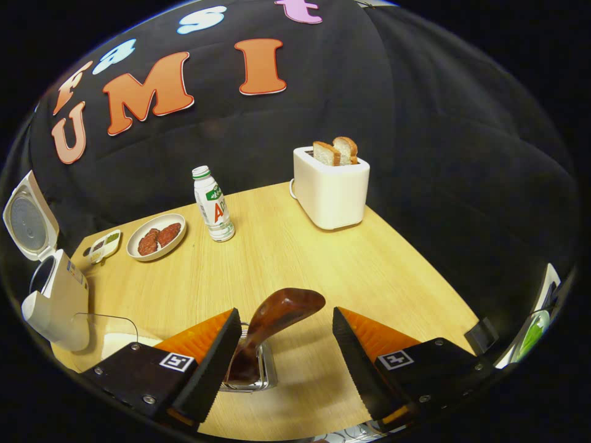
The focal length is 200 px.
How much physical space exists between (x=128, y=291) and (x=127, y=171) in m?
0.535

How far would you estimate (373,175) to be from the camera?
2.689 feet

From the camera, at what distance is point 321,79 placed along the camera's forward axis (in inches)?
21.20

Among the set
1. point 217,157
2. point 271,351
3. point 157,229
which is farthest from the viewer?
point 217,157

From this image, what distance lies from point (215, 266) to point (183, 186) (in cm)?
45.9

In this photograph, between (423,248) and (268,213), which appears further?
(423,248)

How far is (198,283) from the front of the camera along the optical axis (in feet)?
1.115

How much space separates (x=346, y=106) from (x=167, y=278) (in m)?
0.853

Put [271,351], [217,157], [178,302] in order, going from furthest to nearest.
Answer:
[217,157] → [178,302] → [271,351]

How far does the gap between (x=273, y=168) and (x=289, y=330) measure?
2.066 feet

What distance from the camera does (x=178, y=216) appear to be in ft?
1.734

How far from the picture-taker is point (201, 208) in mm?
394

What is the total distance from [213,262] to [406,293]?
0.387 metres

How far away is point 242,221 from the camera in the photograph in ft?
1.685

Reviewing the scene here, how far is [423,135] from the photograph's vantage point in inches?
21.64

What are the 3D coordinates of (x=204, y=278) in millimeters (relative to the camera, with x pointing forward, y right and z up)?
(350, -183, -130)

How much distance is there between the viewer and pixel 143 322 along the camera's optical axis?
9.64 inches

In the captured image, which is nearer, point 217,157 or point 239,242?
point 239,242

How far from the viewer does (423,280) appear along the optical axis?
297 mm

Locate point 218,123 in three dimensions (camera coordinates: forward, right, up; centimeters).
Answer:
(55.8, -25.8, 38.4)

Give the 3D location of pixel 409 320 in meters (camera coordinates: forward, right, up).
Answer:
(0.236, 0.184, -0.175)

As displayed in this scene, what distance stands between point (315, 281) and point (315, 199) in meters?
0.189

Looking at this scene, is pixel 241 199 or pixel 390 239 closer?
pixel 390 239
